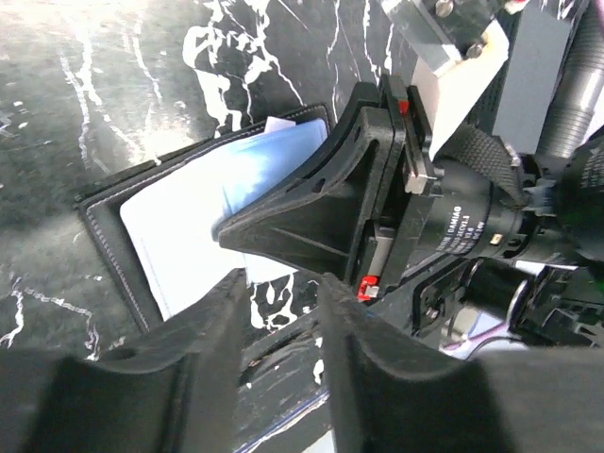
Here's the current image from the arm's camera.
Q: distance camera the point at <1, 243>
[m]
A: 0.182m
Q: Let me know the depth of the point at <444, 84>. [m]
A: 0.158m
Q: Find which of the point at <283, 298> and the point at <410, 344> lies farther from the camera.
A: the point at <283, 298>
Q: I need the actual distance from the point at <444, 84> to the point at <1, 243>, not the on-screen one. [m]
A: 0.205m
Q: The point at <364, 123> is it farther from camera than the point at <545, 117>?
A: no
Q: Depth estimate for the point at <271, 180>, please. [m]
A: 0.253m
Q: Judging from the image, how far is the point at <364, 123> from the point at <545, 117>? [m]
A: 0.381m
